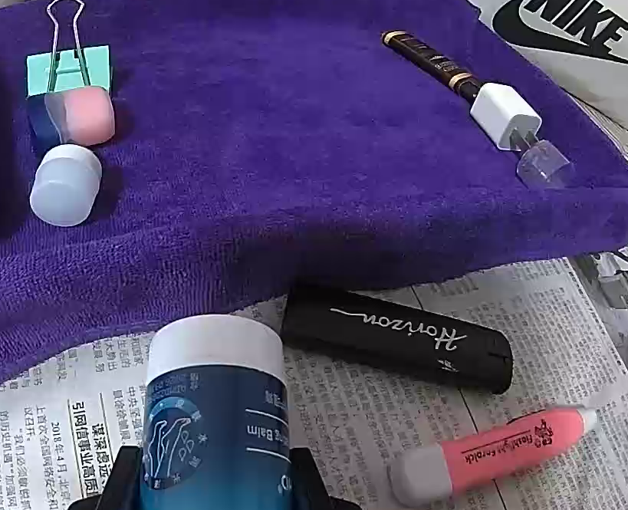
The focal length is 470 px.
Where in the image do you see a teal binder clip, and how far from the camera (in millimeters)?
(72, 67), 193 millimeters

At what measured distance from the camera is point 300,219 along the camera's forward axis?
0.130 m

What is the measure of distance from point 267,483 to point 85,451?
0.192 feet

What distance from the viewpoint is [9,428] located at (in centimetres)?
10.7

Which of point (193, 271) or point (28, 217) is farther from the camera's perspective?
point (28, 217)

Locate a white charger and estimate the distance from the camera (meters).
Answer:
(505,114), 0.232 meters

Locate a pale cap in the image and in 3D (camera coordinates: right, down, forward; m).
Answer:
(66, 185), at (-0.080, -0.026, 0.141)

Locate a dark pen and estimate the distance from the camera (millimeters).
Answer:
[432,63], 280 millimeters

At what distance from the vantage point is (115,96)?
0.206 metres

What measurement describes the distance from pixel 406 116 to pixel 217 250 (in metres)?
0.158

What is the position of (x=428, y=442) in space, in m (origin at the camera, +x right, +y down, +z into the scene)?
(0.037, 0.056, 0.135)

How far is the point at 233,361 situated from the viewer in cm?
10.3

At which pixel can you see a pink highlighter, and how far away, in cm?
[490,454], 12.6 cm

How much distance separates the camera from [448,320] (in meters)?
0.153

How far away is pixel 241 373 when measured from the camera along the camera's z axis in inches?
3.99

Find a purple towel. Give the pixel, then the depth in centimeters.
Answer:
[260,139], 20.0 centimeters

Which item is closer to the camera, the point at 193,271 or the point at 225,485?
the point at 225,485

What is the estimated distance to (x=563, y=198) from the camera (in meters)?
0.173

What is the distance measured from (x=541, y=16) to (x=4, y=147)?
37.8cm

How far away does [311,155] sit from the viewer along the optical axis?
20.0 cm

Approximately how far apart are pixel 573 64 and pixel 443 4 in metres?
0.128

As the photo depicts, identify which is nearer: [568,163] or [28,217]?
[28,217]

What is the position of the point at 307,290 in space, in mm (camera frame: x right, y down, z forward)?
(-2, 11, 148)
